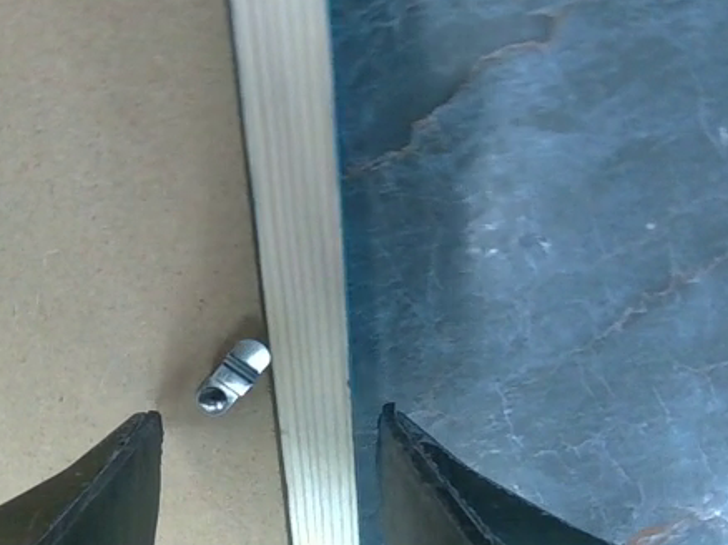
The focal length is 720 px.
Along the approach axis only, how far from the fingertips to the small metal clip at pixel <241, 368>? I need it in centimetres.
roughly 1.0cm
